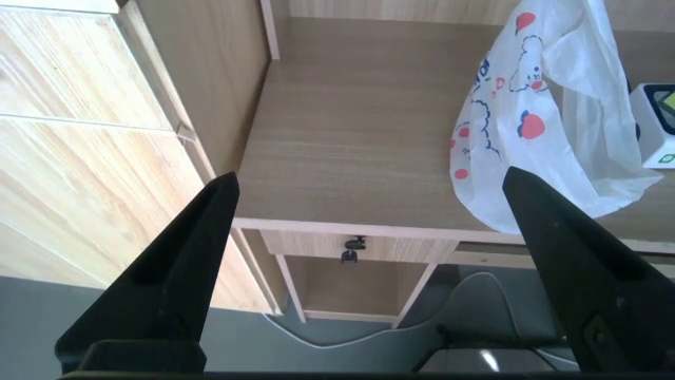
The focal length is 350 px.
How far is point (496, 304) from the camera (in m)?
1.108
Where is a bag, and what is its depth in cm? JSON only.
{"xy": [548, 116], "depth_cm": 36.2}
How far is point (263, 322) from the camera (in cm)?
108.8
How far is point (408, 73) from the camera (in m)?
0.621
